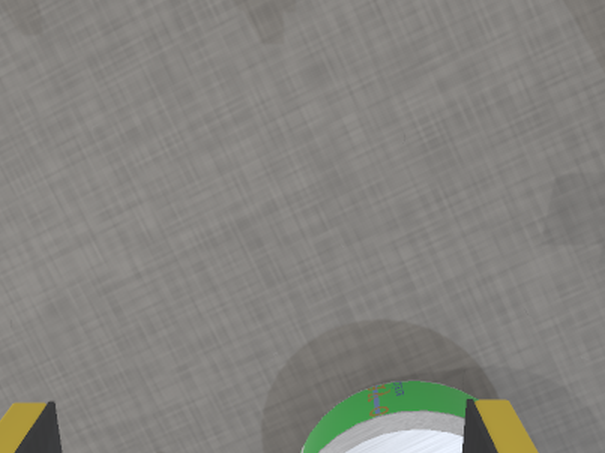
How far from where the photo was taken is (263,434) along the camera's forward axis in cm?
23.5

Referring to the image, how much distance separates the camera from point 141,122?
22.4 centimetres

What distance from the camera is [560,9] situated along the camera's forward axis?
0.210 meters

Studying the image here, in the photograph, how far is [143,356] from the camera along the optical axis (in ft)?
0.771
